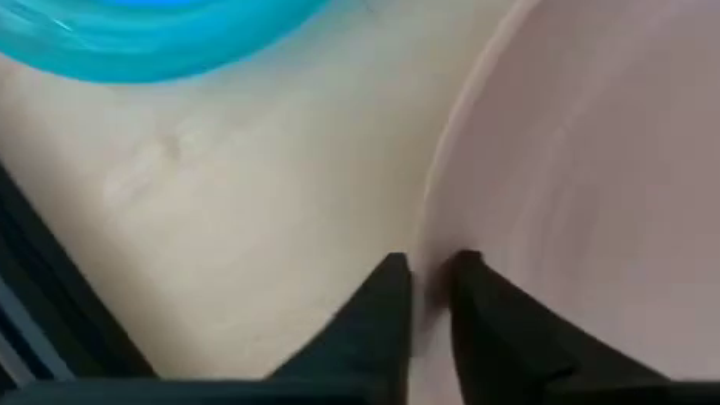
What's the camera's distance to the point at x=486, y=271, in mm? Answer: 93 millimetres
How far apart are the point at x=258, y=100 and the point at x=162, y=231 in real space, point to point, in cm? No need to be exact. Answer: 5 centimetres
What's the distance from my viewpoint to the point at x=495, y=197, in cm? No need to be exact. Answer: 10 centimetres
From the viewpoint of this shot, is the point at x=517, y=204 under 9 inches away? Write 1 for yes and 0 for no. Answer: 1
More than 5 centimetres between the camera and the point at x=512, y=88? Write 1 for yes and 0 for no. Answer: 1
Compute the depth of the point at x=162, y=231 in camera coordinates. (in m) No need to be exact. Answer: 0.13 metres
